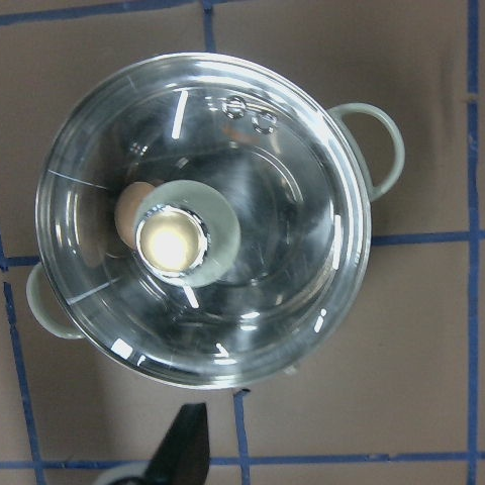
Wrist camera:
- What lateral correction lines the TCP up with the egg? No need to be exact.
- 164 mm to the left
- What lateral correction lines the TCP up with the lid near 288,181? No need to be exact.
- 31 mm to the left
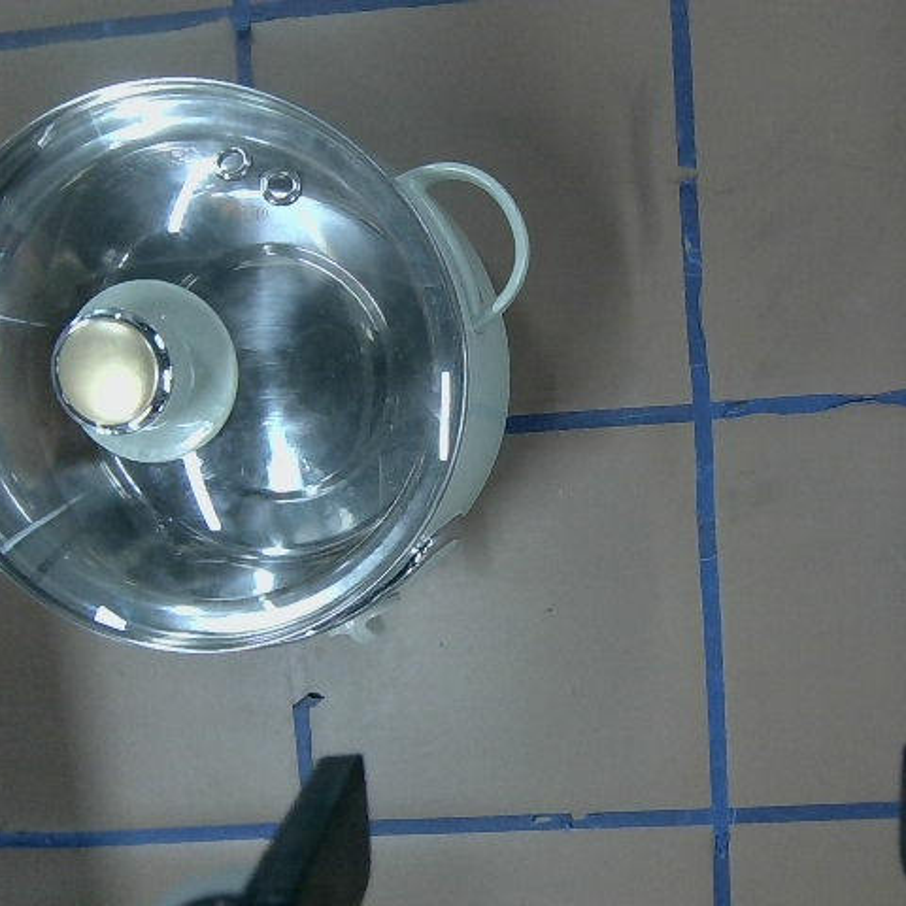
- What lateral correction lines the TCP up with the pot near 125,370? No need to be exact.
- 164 mm to the left
